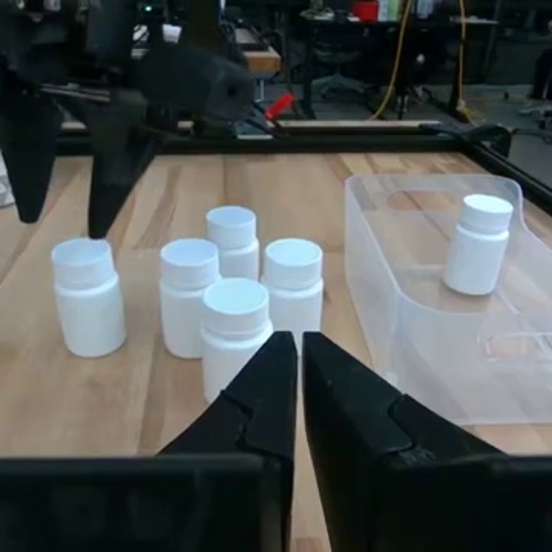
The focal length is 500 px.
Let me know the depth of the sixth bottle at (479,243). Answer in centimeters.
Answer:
About 36.5 centimeters
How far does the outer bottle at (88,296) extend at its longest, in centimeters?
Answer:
About 7.8 centimeters
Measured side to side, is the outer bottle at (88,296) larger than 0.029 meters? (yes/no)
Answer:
Yes
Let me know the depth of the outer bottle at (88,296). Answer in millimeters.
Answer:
About 304 millimeters
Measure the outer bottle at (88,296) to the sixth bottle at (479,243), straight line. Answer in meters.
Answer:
About 0.275 meters
